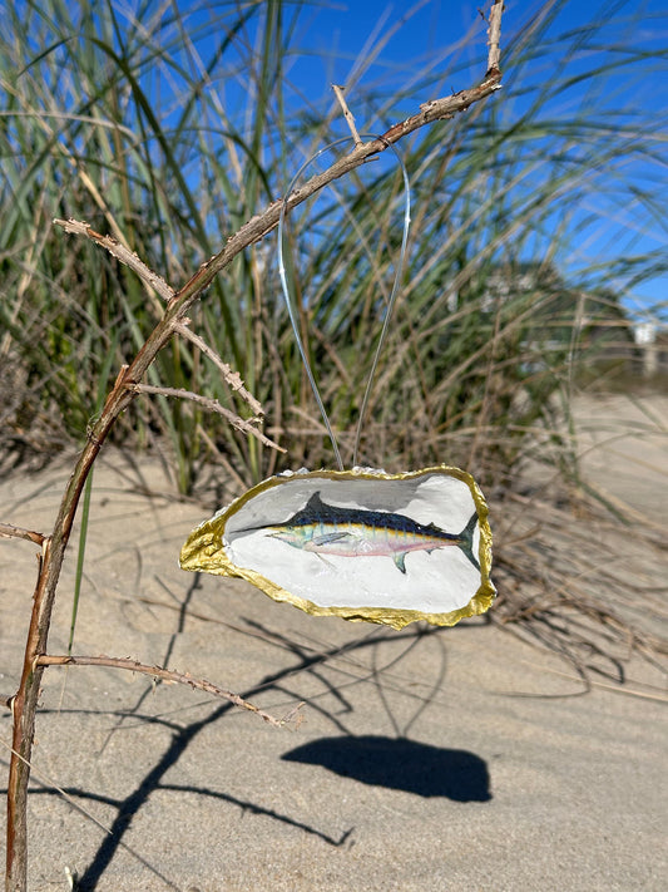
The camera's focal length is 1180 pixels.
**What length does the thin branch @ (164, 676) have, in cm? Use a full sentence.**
Along its longest axis, the thin branch @ (164, 676) measures 8 centimetres.

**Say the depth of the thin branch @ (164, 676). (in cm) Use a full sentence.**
The camera is separated from the thin branch @ (164, 676) by 35 centimetres.

